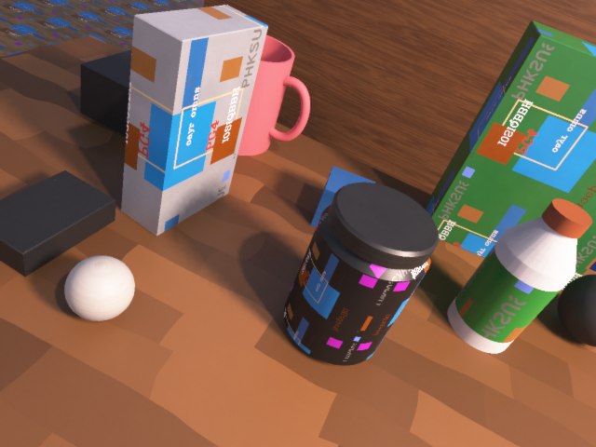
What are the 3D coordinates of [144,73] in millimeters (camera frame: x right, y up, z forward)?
(-104, 102, 318)

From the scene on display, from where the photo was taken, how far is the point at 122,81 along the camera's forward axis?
18.06 inches

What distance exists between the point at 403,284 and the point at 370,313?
0.099ft

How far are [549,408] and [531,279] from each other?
0.110 m

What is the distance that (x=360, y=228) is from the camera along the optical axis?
27.9 cm

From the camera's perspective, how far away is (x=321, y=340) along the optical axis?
1.060 ft

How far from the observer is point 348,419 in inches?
12.28

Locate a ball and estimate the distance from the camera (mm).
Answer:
(100, 288), 290 mm

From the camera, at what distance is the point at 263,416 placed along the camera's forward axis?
0.296 meters

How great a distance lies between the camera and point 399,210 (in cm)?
30.7

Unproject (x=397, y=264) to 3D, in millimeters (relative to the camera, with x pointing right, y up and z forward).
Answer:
(59, -25, 278)

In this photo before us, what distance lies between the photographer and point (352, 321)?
30.6 centimetres

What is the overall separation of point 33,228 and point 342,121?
679mm

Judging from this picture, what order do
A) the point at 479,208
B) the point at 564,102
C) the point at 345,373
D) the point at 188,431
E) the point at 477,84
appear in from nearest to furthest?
the point at 188,431
the point at 345,373
the point at 564,102
the point at 479,208
the point at 477,84

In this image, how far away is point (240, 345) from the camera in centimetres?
33.2

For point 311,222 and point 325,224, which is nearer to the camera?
point 325,224

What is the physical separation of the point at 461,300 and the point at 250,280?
0.594ft

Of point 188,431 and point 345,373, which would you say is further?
point 345,373
